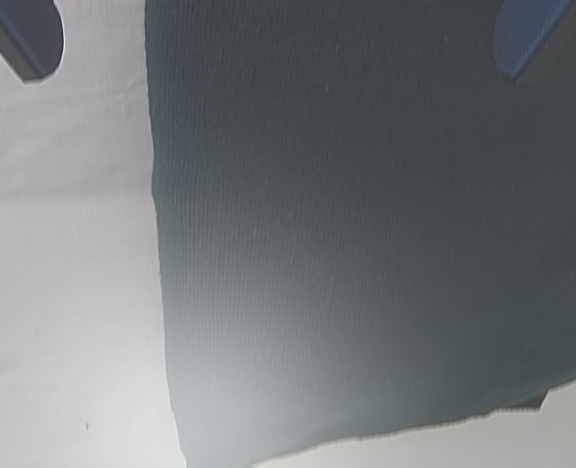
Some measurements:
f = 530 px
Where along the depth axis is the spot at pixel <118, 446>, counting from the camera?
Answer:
317mm
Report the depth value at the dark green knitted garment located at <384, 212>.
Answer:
210mm
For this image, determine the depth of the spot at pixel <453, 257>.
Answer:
228mm
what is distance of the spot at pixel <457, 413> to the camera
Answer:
310mm
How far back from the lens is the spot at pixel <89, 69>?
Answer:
198mm
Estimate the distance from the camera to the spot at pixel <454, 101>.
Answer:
191mm
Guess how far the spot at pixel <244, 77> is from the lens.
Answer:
180mm
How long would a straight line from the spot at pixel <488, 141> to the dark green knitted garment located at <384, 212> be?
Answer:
52mm
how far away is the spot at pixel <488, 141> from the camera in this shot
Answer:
201mm
